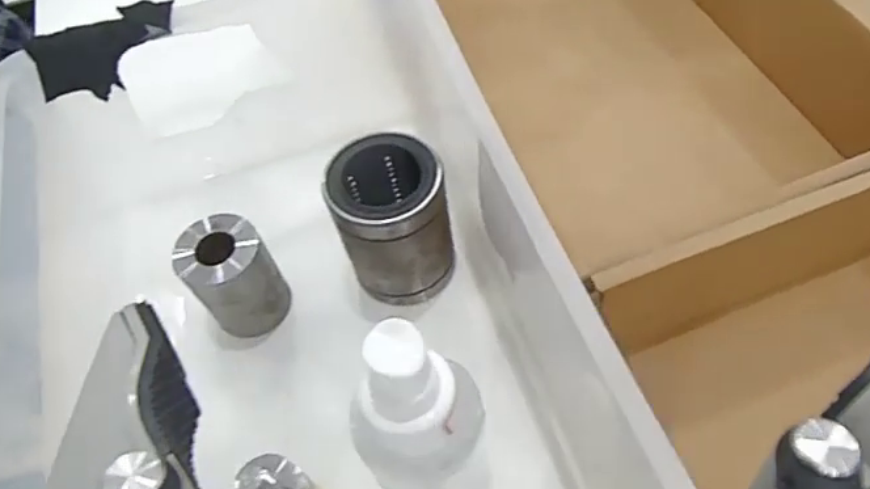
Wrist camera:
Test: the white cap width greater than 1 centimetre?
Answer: yes
